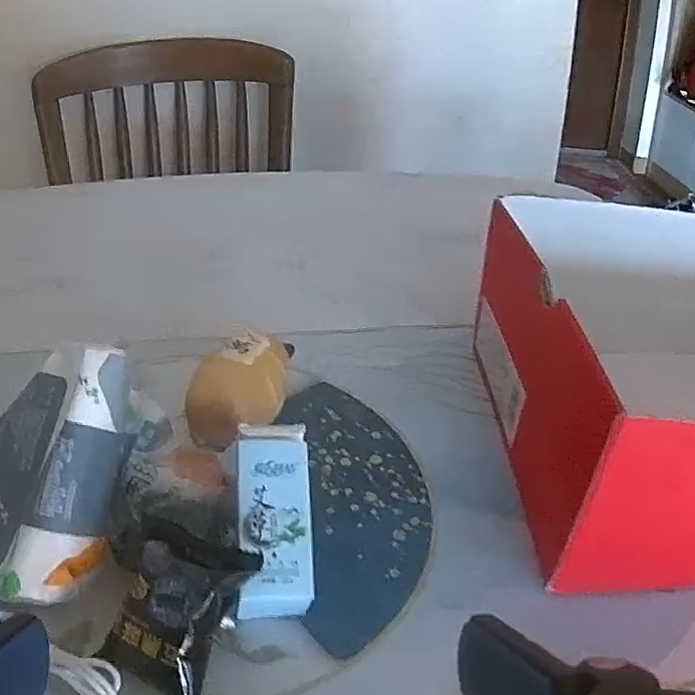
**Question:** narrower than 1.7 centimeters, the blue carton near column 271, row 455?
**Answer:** no

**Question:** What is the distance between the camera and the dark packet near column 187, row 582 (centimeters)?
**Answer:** It's roughly 28.6 centimeters from the lens.

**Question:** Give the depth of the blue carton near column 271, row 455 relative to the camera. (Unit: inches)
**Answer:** Approximately 12.6 inches.

